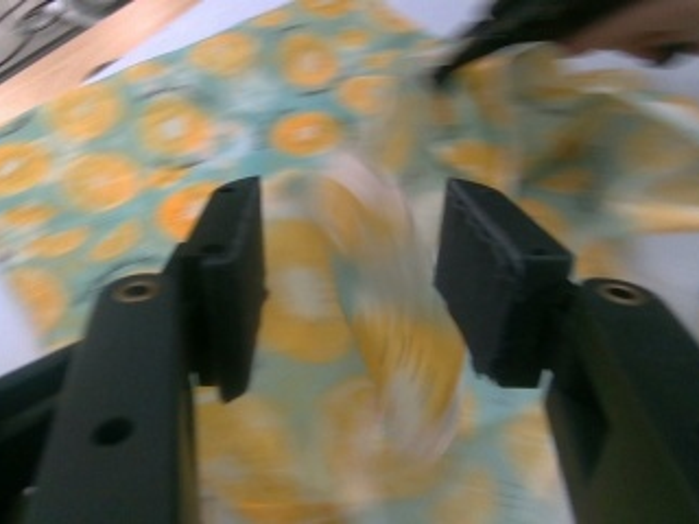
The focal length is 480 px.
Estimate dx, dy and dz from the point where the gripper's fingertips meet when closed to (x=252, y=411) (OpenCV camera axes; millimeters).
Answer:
(-43, 73, 106)

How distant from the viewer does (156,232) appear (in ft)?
0.909

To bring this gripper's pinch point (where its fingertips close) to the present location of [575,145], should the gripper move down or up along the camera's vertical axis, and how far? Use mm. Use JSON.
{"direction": "up", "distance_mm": 68}

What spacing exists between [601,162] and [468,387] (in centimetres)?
17.4

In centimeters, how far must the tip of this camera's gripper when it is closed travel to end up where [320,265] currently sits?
15.1

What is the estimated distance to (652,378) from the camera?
0.063 meters

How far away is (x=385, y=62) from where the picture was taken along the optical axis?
36.2 centimetres

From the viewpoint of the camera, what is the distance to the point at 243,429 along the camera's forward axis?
209mm

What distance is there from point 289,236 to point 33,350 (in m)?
0.148

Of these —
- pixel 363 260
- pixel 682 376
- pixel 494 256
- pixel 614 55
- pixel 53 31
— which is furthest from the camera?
pixel 53 31

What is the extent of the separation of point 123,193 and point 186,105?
0.263ft

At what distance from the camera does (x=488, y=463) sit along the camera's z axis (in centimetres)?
20.1

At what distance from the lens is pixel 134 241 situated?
0.272 meters

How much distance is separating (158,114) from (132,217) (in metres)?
0.085

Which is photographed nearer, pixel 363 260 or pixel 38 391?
pixel 38 391

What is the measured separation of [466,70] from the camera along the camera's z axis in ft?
1.013

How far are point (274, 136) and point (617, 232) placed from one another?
0.221 m

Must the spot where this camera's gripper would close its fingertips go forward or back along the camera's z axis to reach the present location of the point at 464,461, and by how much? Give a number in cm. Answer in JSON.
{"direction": "forward", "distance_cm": 9.5}

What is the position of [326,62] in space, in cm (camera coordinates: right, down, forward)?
(-1.8, -15.2, 35.9)

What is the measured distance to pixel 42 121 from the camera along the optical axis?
0.315 meters

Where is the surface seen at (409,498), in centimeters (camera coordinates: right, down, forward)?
(2.4, 9.7, 19.4)

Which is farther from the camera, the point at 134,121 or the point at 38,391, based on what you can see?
the point at 134,121

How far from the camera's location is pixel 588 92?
0.306 metres

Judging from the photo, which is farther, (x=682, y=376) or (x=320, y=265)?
(x=320, y=265)

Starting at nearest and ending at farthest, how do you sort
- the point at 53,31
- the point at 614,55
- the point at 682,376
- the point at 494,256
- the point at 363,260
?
the point at 682,376 < the point at 494,256 < the point at 363,260 < the point at 614,55 < the point at 53,31

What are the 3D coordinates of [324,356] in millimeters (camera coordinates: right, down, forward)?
(-13, 47, 235)

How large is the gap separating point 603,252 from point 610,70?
0.166m
